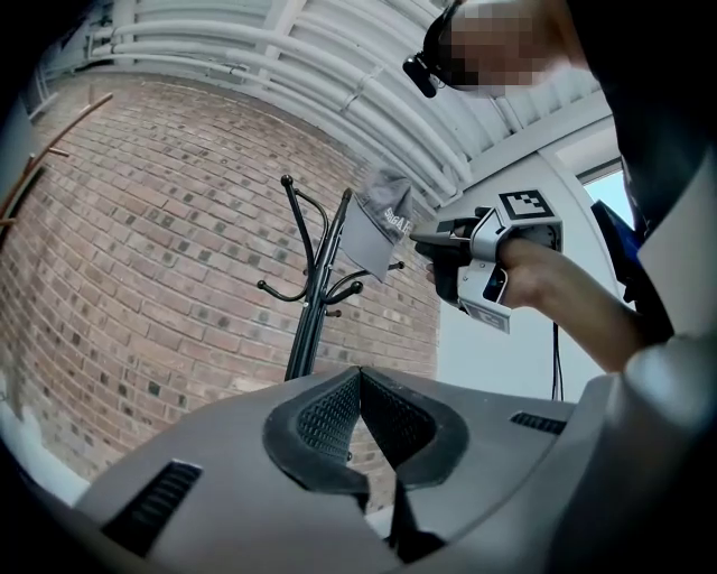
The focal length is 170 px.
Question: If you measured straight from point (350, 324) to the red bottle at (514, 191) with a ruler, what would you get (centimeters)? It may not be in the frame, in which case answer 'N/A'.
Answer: N/A

Question: Which is the more faraway one, the stand at (308, 326) or point (478, 192)? It may not be in the frame, in which case answer 'N/A'.
Answer: point (478, 192)

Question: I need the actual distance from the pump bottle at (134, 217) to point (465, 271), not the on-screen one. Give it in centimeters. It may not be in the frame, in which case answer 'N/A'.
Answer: N/A

Question: Camera-to-point (408, 153) range (centimeters)?
Answer: approximately 95.4 centimeters

Question: Give the pixel coordinates of the cap. It may not be in the frame, in which case answer 'N/A'.
Answer: (380, 219)

Question: How far does point (300, 387) lie from the point of view of this shot (centimeters)?
Answer: approximately 7.8 centimeters

